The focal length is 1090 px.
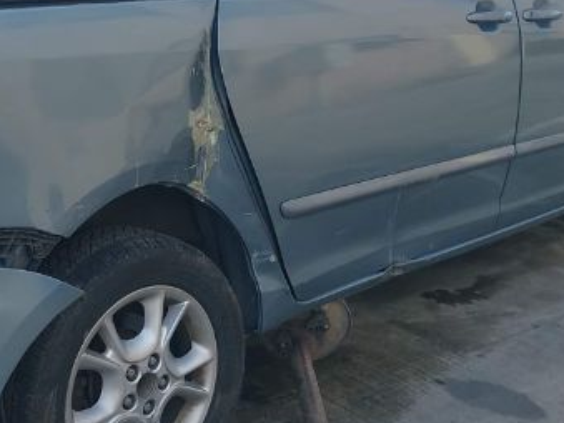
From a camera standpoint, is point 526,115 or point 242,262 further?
point 526,115

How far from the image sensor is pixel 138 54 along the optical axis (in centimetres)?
259

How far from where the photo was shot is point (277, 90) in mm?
2942

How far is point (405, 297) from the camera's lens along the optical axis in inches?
176

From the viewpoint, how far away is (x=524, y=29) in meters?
3.79

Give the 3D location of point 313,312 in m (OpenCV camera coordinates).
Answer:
(0.10, 0.33, 3.70)

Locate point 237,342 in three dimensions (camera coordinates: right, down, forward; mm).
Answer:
(-125, 352, 3023)

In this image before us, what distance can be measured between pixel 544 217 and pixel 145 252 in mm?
2062

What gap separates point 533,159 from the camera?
402 cm

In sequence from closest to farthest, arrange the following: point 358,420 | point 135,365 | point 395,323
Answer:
1. point 135,365
2. point 358,420
3. point 395,323

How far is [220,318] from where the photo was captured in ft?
9.71

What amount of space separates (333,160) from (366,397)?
87 cm

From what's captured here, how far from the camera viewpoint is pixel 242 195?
295 cm

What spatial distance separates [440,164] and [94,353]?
140 cm

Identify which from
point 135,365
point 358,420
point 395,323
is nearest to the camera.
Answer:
point 135,365

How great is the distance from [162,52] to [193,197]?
40cm

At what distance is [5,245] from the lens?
2.40m

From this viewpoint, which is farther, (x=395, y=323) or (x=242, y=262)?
(x=395, y=323)

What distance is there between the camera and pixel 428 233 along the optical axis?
3697mm

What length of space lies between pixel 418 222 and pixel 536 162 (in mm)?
662

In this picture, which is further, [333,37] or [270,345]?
[270,345]

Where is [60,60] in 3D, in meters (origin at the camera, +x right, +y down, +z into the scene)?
(-0.50, -0.34, 2.42)

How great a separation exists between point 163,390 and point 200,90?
779mm
